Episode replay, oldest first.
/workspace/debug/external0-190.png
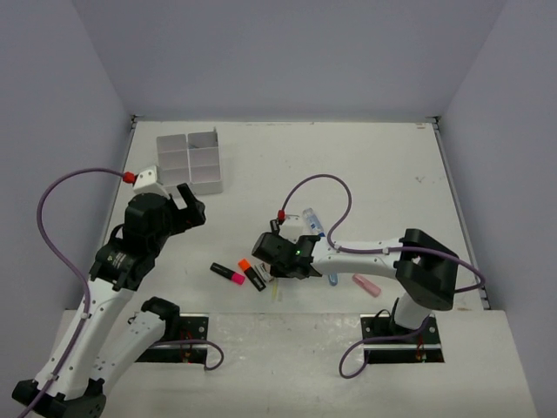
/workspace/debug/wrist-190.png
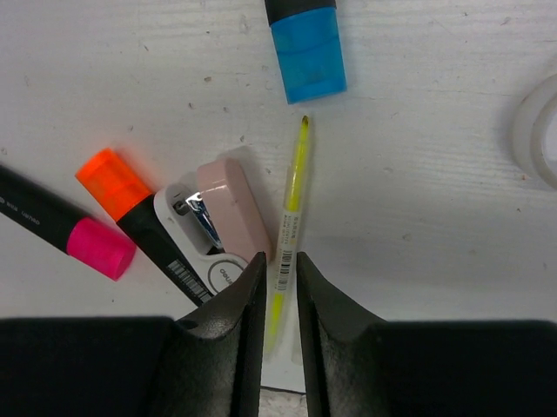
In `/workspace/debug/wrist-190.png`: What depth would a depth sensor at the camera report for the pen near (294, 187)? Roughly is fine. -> It's roughly 17 centimetres from the lens.
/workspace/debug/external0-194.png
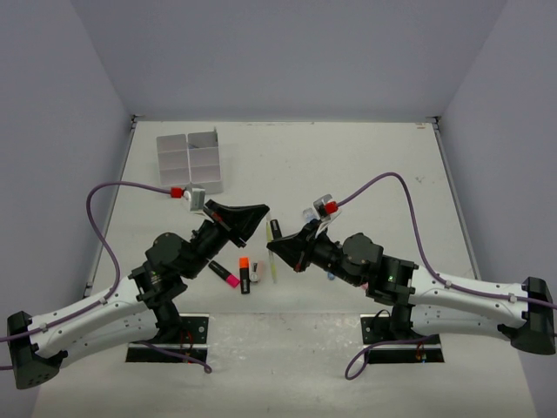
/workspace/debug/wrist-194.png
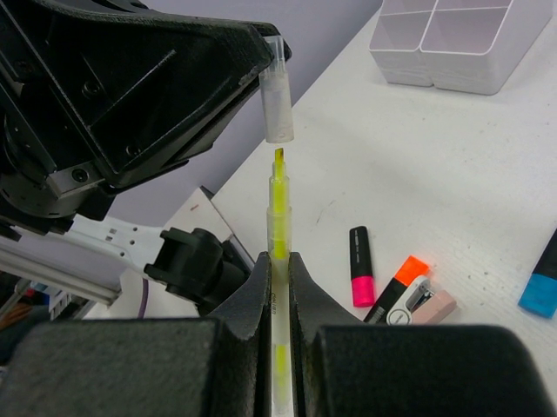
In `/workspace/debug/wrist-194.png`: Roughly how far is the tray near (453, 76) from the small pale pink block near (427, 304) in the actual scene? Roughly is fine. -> Around 31 centimetres, point to point.
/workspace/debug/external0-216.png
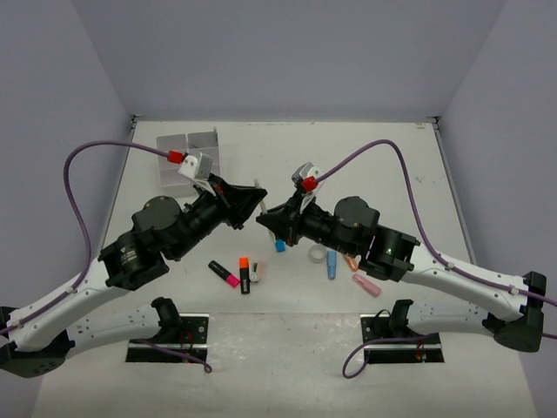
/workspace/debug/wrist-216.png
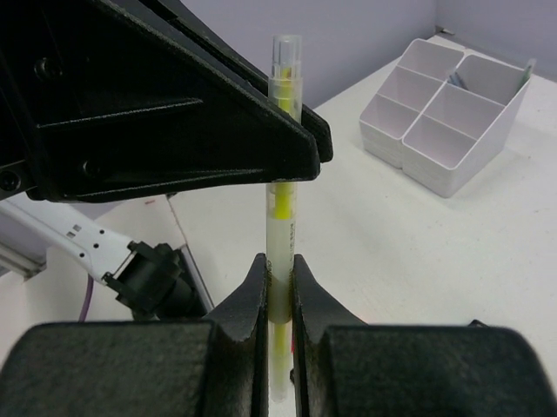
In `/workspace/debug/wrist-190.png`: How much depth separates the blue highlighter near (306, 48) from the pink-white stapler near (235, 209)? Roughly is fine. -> Roughly 2 centimetres.
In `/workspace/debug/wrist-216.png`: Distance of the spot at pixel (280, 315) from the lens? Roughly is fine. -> 12 centimetres, roughly.
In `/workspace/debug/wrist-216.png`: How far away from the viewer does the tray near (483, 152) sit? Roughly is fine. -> The tray near (483, 152) sits about 49 centimetres away.
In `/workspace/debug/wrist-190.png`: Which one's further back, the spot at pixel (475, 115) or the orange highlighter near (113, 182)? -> Farther: the orange highlighter near (113, 182)
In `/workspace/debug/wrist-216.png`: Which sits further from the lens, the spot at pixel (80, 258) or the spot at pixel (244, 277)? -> The spot at pixel (244, 277) is deeper.
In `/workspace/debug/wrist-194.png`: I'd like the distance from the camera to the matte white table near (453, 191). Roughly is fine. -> 41 centimetres, roughly.
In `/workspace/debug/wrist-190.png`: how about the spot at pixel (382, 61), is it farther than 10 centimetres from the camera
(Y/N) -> Y.
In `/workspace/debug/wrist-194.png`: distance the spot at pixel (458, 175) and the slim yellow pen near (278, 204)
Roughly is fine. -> My estimate is 35 centimetres.
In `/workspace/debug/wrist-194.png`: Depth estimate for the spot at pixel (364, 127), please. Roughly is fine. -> Somewhere near 55 centimetres.
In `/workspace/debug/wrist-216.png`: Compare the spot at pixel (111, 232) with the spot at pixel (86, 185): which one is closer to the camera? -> It's the spot at pixel (86, 185).
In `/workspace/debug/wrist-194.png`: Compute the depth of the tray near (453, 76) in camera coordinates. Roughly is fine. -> 45 centimetres or so.
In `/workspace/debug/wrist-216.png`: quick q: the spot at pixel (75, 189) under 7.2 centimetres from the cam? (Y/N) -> N.
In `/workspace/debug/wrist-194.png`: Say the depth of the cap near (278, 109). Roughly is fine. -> Close to 12 centimetres.
